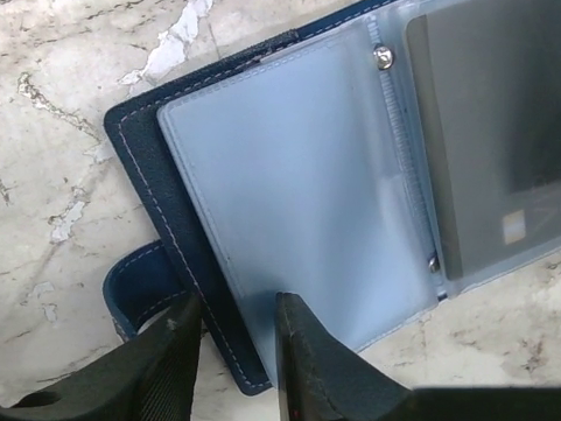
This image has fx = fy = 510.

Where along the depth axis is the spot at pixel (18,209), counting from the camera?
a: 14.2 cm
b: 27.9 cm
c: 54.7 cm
a
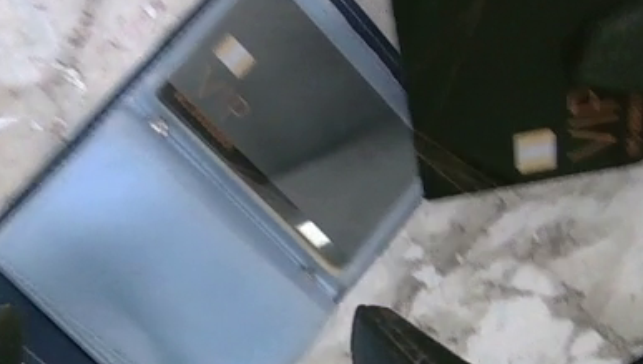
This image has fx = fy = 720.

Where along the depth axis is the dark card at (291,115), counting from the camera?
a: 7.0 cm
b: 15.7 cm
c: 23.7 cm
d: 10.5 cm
c
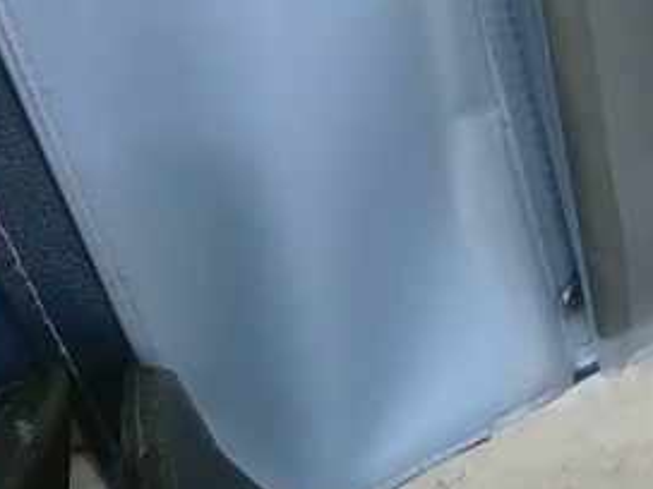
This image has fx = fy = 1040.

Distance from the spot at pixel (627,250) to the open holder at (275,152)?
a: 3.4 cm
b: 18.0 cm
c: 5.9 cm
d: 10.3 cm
c
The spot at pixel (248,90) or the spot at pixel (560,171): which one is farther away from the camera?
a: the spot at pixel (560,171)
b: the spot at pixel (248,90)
a
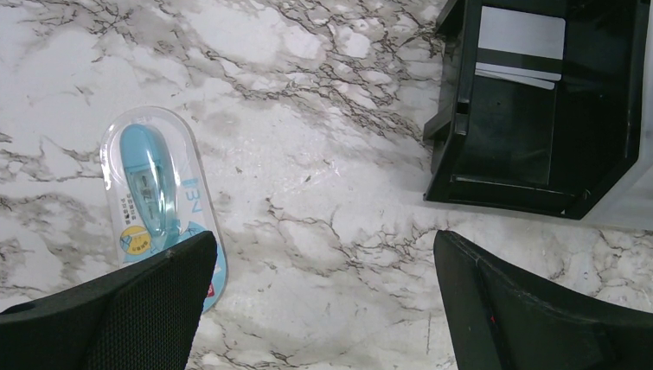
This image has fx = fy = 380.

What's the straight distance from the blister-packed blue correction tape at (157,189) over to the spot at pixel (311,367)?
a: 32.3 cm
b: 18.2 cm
b
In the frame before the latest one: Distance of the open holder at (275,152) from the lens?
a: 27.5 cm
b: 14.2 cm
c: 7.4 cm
b
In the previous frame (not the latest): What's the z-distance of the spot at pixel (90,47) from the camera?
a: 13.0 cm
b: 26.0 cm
a
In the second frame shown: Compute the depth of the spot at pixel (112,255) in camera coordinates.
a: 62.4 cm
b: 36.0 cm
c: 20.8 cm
c
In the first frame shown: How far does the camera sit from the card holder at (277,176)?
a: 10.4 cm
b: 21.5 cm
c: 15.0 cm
c
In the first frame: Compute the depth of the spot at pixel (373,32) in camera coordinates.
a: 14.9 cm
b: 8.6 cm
a
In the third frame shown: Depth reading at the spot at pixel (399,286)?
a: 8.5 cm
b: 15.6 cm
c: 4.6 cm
b
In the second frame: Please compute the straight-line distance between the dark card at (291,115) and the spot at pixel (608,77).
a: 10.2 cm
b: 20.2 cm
a
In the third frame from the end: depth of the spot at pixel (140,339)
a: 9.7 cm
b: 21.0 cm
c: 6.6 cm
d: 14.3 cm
b
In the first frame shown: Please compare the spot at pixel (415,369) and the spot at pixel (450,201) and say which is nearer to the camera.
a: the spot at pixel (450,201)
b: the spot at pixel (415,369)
a
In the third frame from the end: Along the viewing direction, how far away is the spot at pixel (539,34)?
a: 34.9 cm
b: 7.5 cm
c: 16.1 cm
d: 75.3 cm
c
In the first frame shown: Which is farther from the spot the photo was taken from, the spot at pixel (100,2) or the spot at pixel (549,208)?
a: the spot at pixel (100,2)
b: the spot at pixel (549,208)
b
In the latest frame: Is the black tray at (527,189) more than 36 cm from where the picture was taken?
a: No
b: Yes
a
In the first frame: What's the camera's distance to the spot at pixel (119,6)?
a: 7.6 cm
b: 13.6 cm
b
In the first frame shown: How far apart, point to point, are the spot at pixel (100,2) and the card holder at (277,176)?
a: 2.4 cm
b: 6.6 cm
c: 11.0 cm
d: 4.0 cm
b
